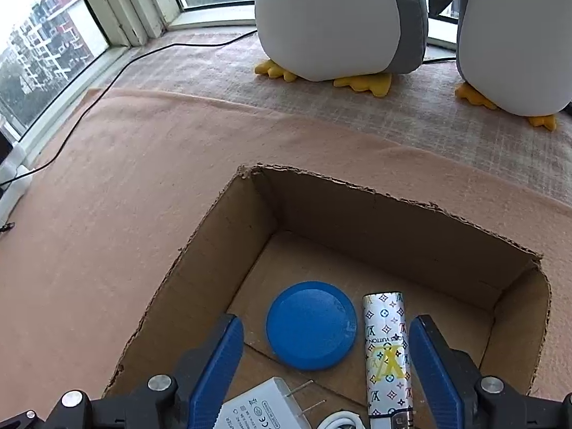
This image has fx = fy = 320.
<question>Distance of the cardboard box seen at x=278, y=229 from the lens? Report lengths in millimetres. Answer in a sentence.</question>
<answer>The distance between the lens and the cardboard box seen at x=278, y=229 is 212 millimetres.</answer>
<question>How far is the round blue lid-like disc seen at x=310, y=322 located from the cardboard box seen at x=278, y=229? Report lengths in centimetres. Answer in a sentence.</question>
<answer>Going straight from the round blue lid-like disc seen at x=310, y=322 to the cardboard box seen at x=278, y=229 covers 7.3 centimetres.</answer>
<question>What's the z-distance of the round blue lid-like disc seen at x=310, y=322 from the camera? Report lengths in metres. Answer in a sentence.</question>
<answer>From the viewpoint of this photo, the round blue lid-like disc seen at x=310, y=322 is 0.165 metres away.</answer>
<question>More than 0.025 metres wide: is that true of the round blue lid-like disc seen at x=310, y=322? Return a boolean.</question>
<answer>true</answer>
